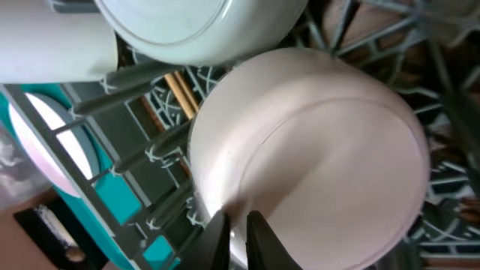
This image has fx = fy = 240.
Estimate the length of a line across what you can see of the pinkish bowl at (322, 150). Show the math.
True span ≈ 10.6 cm
Edge pixels: (203, 102), (416, 216)
Span in the image = √((416 − 203)² + (216 − 102)²) = 242 px
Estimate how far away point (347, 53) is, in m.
0.149
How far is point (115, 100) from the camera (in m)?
0.198
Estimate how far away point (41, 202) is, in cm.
57.1
